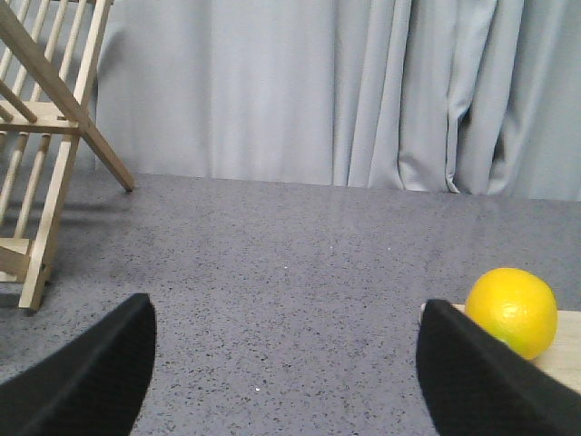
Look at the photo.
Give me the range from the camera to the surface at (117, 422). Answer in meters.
around 0.088 m
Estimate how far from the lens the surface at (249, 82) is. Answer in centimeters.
around 66.0 cm
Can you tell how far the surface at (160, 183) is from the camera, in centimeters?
around 68.2 cm
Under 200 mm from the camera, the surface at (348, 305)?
no
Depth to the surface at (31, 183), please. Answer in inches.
around 17.7 in
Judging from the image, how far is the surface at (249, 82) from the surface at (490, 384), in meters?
around 0.621 m
